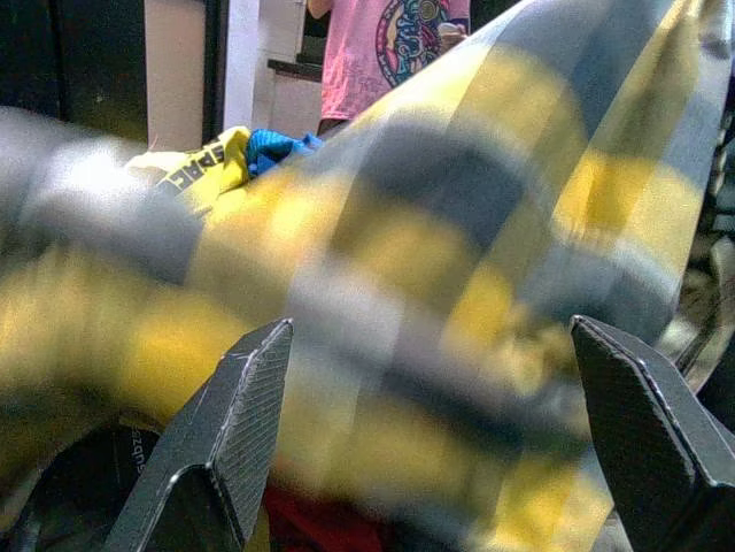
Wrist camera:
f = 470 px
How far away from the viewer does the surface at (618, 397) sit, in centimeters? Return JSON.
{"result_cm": 9}
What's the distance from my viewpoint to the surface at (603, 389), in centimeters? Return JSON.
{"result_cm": 9}
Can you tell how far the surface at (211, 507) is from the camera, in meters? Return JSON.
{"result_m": 0.07}
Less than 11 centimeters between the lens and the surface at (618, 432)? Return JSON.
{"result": true}
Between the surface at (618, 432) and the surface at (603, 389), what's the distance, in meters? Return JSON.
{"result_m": 0.01}
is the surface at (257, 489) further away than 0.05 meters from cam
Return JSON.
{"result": true}
